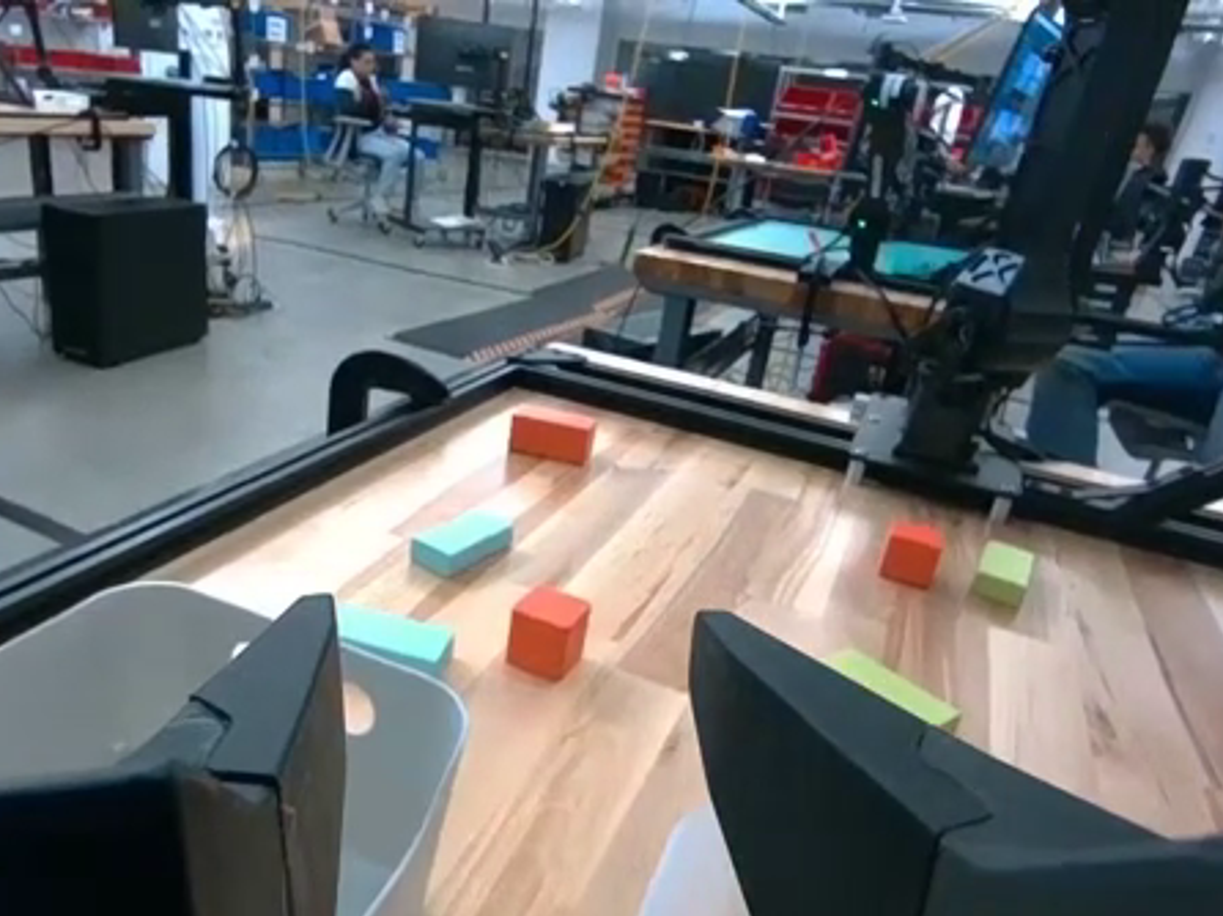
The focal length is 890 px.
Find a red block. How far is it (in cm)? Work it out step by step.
Location: (549, 621)
Opposite edges: (533, 674), (560, 593)
Size in pixels = √((560 - 533)² + (674 - 593)²) = 85 px
Real size ≈ 4.0 cm
Depth = focal length · real size / size in pixels = 890 · 4.0 / 85 = 41.9 cm
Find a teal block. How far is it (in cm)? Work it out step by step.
Location: (475, 536)
Opposite edges: (414, 564), (509, 522)
Size in pixels = √((509 - 414)² + (564 - 522)²) = 104 px
Real size ≈ 6.3 cm
Depth = focal length · real size / size in pixels = 890 · 6.3 / 104 = 53.9 cm
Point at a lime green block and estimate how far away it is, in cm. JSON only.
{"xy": [1004, 563], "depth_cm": 56.3}
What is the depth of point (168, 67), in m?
3.703
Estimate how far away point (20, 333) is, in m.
3.488
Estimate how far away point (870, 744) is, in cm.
6.8
